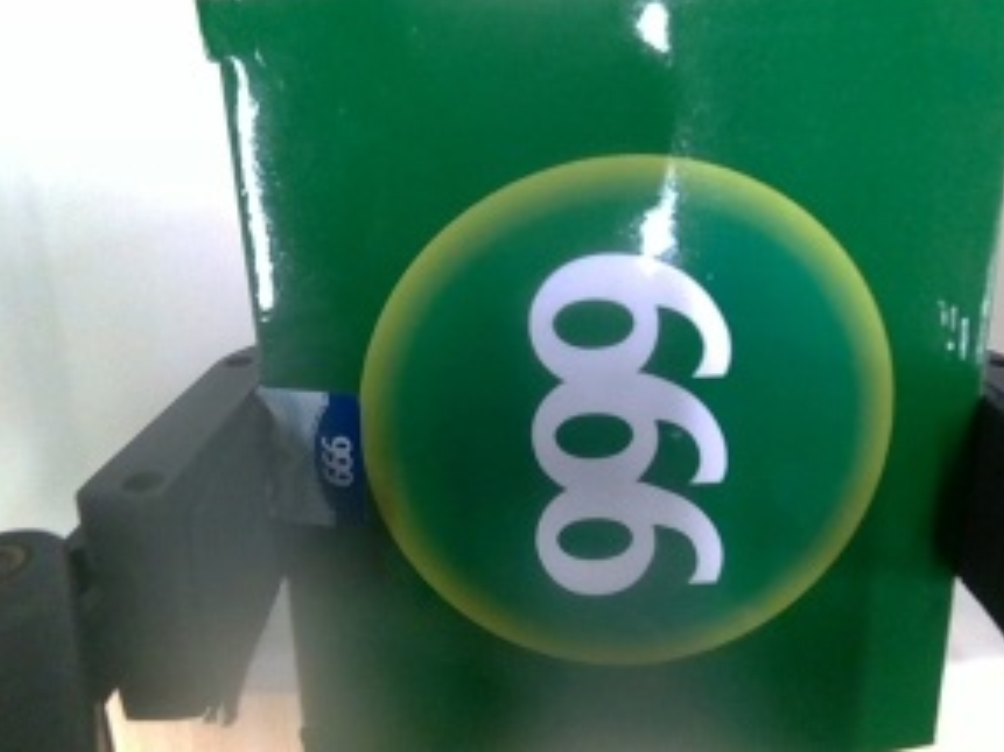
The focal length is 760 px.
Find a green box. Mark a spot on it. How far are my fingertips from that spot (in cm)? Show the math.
Where the fingertips would meet: pixel (597, 390), depth ≈ 11.2 cm
Green box: pixel (624, 197), depth ≈ 7.2 cm
Forward = object depth − fingertip depth = 7.2 − 11.2 = -4.0 cm
Right of the fingertips ≈ -0.1 cm
Down from the fingertips ≈ -2.1 cm
Straight-line distance = √(forward² + right² + down²) = √((-4.0)² + (-0.1)² + (-2.1)²) = 4.5 cm
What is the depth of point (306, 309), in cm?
7.7
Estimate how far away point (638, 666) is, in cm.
8.3
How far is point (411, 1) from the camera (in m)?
0.068
